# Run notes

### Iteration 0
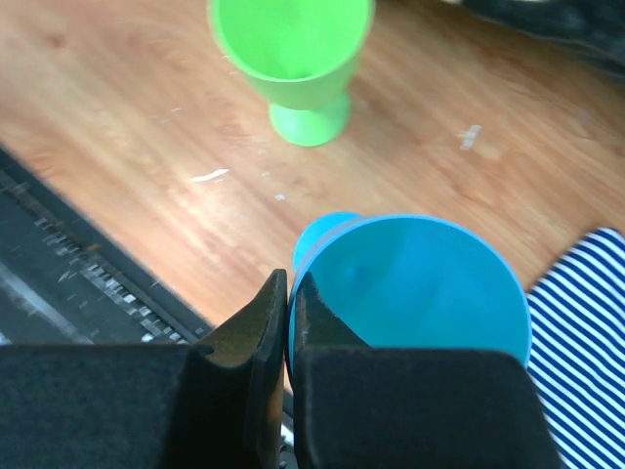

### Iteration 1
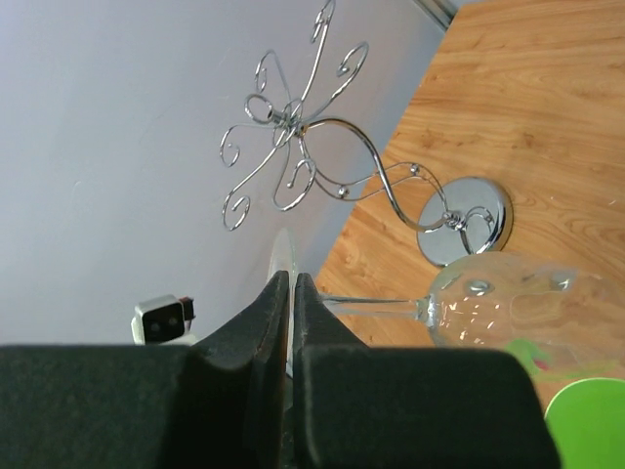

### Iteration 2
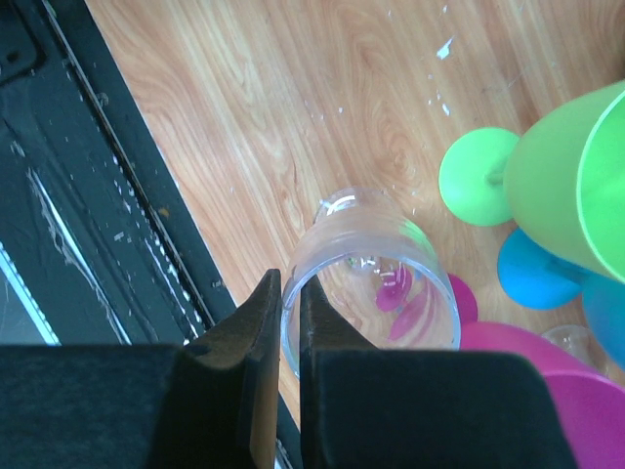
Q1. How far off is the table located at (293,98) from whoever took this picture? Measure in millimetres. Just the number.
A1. 285

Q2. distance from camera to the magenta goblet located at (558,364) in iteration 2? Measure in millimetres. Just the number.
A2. 146

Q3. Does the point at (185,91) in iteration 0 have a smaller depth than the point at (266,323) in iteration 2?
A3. no

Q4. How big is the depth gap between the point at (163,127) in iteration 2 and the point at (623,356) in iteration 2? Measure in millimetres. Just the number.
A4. 108

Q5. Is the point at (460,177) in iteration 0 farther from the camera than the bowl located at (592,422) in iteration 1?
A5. yes

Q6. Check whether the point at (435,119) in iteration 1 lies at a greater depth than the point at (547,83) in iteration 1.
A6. yes

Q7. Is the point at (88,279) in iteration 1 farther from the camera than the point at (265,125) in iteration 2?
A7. yes

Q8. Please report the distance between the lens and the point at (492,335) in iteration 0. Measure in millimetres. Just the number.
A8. 137

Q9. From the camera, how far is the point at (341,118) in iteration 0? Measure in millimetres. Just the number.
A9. 358

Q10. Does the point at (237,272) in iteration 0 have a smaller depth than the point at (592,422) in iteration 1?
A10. no

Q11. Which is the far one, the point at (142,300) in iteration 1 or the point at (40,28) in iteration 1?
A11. point at (142,300) in iteration 1

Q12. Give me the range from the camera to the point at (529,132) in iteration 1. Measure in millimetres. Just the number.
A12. 528

